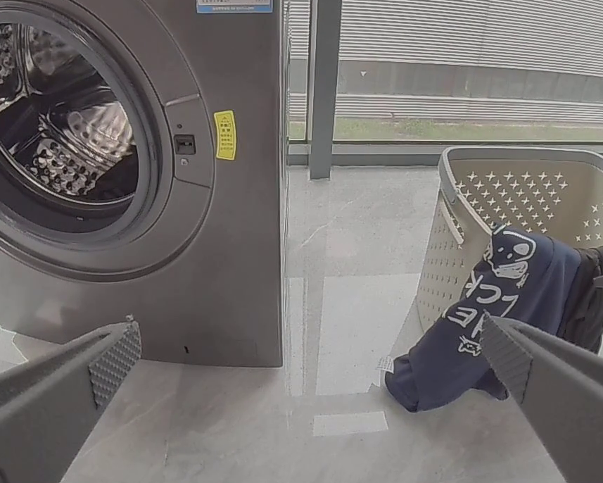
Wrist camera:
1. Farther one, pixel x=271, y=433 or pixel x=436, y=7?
pixel x=436, y=7
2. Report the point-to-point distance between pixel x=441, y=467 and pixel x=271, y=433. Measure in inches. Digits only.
10.9
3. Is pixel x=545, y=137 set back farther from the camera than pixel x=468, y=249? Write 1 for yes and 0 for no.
1
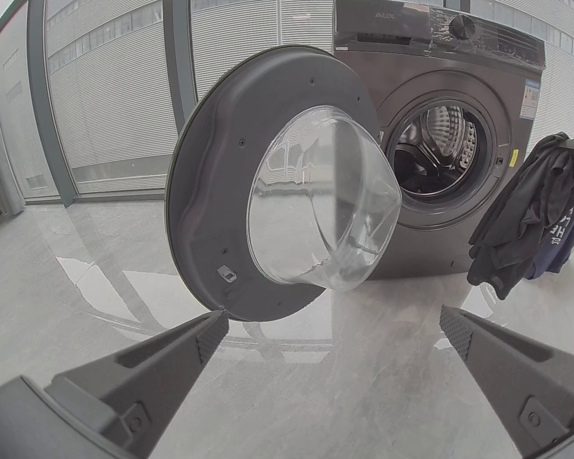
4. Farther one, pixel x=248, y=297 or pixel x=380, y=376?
pixel x=380, y=376
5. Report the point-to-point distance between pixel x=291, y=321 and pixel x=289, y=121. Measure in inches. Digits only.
24.2
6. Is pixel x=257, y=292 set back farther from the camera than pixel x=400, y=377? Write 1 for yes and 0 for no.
0
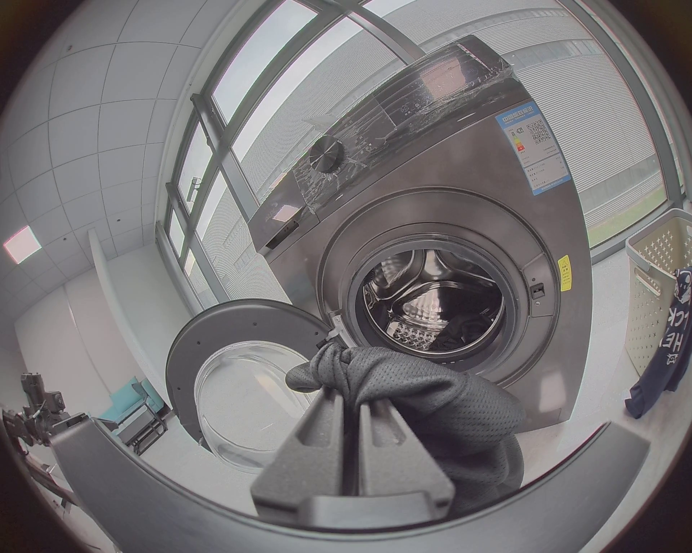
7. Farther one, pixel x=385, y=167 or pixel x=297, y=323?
pixel x=297, y=323
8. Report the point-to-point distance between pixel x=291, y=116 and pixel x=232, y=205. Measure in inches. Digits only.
38.9
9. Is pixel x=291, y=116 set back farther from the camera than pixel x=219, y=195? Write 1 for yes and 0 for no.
0
